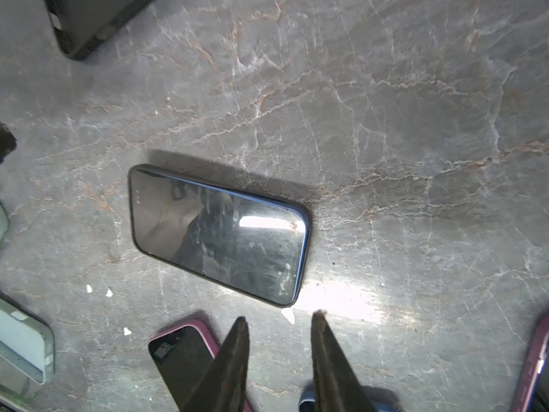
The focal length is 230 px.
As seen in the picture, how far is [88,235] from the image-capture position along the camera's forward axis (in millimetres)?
241

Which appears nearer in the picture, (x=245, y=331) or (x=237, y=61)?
(x=245, y=331)

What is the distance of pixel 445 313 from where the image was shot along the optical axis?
0.143 meters

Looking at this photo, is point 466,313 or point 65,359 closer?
point 466,313

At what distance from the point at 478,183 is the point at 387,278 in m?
0.072

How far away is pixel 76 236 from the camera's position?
24.7 cm

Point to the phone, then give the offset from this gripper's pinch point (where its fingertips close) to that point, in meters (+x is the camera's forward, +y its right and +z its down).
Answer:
(222, 235), offset (0.079, -0.039, -0.027)

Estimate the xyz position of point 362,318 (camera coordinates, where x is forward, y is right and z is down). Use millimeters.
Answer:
(161, 60, 72)

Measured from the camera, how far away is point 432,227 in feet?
0.450

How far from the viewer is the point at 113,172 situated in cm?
21.5

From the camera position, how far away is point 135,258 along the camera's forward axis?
22.5 centimetres

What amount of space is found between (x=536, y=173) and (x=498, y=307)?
73mm

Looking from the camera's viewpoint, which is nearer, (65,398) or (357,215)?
(357,215)

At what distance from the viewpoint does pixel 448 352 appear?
0.480 feet

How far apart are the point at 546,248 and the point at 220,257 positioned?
0.639ft

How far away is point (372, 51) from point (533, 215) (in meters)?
0.120

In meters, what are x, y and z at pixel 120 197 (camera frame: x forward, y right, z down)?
(0.217, -0.142, -0.008)

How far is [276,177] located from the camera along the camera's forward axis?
164mm
